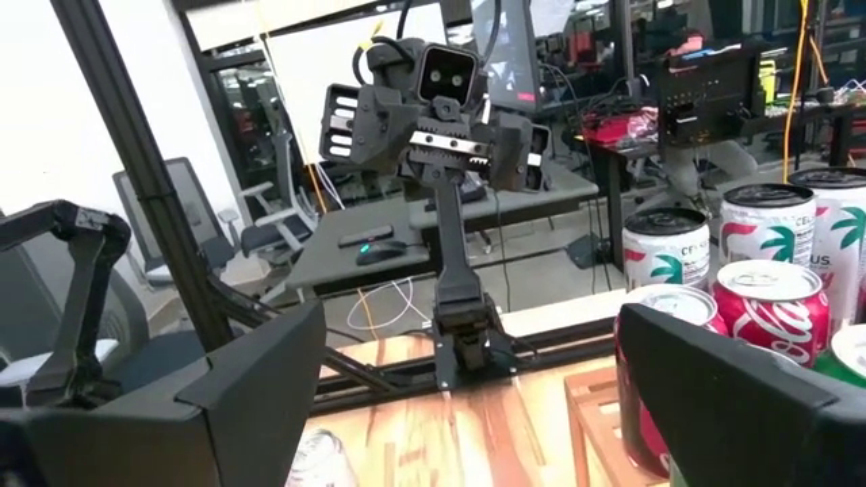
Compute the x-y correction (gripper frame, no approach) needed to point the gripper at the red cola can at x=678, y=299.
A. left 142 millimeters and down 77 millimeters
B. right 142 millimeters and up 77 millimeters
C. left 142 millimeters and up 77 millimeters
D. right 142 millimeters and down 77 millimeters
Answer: D.
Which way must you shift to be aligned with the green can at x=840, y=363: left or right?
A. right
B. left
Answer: A.
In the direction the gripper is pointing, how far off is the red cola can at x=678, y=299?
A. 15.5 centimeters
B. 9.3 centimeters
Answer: A.
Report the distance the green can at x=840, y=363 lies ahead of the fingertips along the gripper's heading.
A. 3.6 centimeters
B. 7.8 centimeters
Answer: B.
